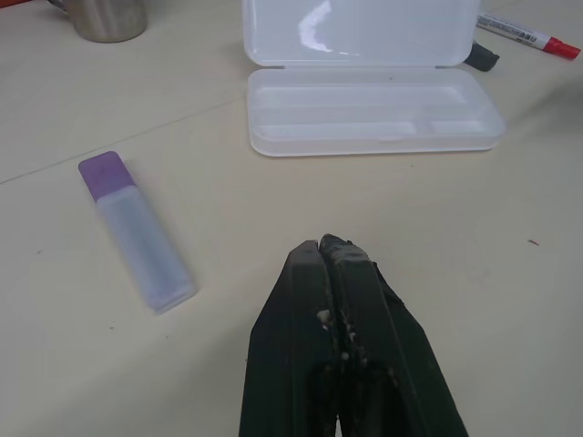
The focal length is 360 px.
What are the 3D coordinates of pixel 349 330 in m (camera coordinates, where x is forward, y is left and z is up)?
(0.063, -0.010, -0.019)

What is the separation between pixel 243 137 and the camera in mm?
280

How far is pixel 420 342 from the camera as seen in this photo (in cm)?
6.3

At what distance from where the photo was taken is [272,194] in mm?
249

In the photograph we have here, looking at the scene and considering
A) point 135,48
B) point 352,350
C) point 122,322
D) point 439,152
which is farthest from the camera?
point 135,48

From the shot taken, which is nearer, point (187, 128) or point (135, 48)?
point (187, 128)

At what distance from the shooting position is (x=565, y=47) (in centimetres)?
38.0

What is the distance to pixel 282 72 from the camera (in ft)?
1.08

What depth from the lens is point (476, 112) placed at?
1.017 feet

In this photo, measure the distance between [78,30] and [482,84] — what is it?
0.40 metres

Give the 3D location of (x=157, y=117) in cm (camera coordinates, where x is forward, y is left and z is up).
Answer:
(29.0, 10.9, 8.5)

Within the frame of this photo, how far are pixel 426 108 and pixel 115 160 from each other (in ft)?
0.83

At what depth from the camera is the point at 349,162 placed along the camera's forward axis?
0.888 ft

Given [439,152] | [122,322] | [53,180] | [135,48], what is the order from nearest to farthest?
[122,322]
[53,180]
[439,152]
[135,48]

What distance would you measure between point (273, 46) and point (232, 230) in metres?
0.18

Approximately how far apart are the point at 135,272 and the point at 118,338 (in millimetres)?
35

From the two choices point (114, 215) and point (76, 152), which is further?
point (76, 152)

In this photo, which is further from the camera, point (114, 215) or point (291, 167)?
point (291, 167)

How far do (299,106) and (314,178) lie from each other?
0.08m

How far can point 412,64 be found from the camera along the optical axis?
1.075 ft

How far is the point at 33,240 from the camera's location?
0.715ft

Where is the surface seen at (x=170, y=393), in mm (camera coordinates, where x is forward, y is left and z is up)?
(174, 59, -84)
